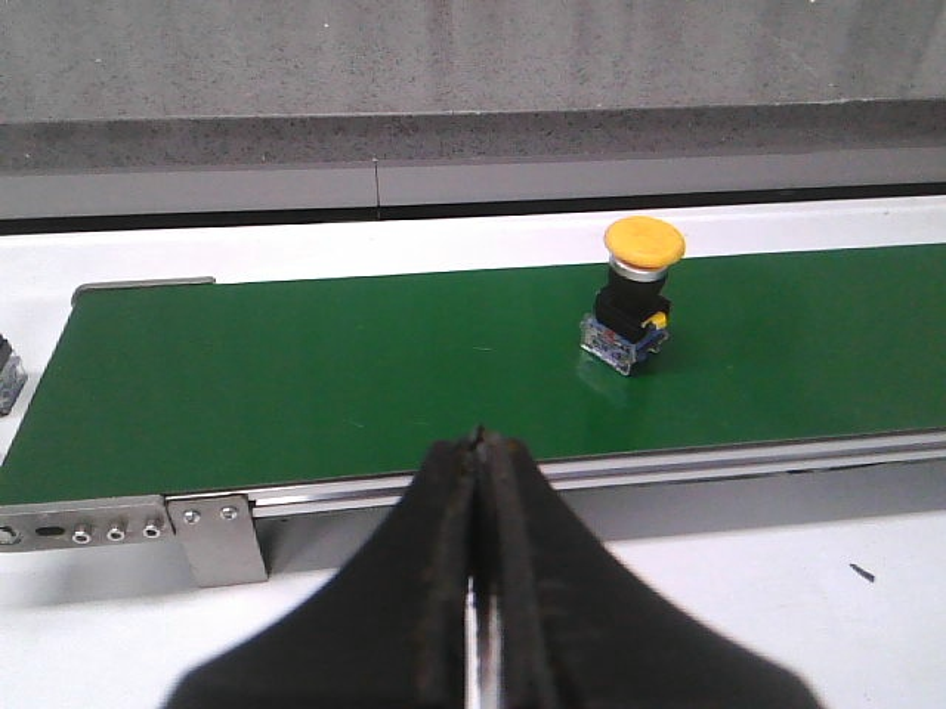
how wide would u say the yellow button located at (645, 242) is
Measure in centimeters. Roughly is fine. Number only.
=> 4
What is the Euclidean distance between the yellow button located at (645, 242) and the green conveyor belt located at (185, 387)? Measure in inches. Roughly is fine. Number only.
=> 9
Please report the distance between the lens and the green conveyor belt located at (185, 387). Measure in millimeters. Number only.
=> 363
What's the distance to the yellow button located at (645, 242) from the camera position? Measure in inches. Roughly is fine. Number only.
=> 13
